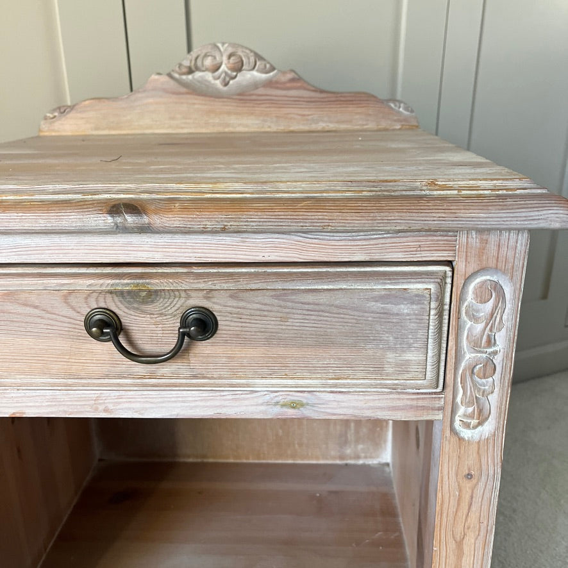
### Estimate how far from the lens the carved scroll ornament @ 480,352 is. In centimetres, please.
60.5

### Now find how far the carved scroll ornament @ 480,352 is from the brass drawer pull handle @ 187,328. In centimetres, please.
22.0

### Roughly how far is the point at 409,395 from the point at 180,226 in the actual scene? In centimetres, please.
21.8

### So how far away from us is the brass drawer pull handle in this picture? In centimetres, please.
60.3

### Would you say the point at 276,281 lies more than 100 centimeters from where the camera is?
No.

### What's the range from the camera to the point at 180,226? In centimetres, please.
56.8

